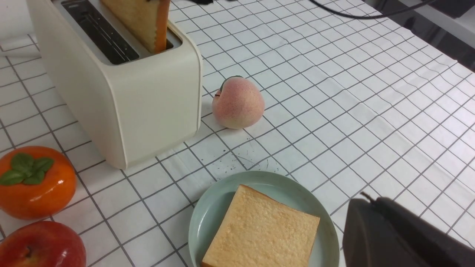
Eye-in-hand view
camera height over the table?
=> approximately 39.9 cm
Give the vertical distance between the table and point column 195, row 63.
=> approximately 16.1 cm
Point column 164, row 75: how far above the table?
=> approximately 16.1 cm
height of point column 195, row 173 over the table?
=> approximately 0.0 cm
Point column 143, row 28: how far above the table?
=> approximately 17.8 cm
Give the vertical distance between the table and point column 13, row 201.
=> approximately 5.2 cm
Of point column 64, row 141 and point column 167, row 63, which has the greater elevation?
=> point column 167, row 63
